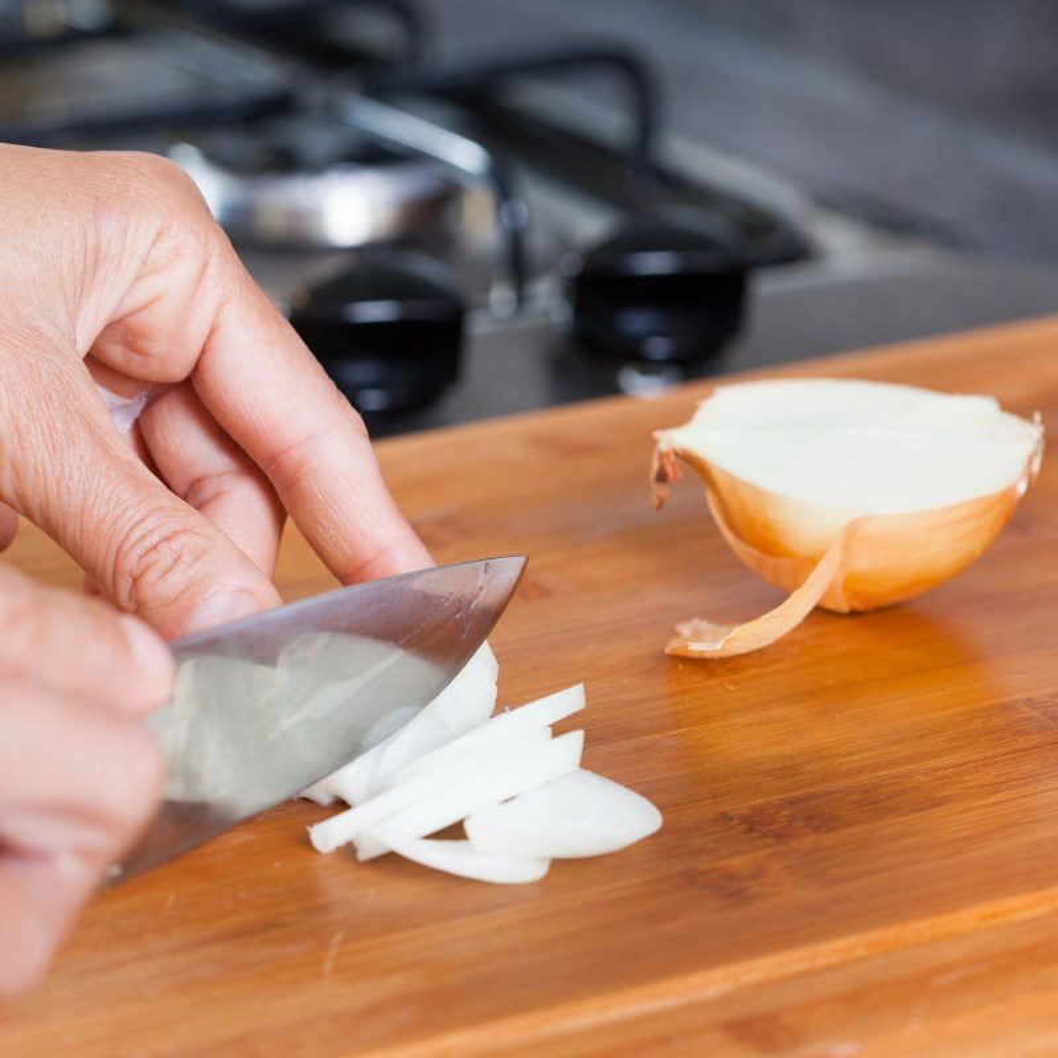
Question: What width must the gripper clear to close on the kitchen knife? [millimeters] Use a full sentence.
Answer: The kitchen knife is approximately 30 mm in width.

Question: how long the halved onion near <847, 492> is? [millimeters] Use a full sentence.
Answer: The object referred to as the halved onion near <847, 492> is roughly 78 mm long.

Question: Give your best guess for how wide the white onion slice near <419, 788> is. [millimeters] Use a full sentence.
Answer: The white onion slice near <419, 788> measures 10 mm across.

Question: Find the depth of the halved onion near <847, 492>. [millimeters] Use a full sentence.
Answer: In this image, the depth of the halved onion near <847, 492> is roughly 454 mm.

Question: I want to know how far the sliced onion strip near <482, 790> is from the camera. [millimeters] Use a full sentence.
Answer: Seen from the camera, the sliced onion strip near <482, 790> lies at a depth of 401 mm.

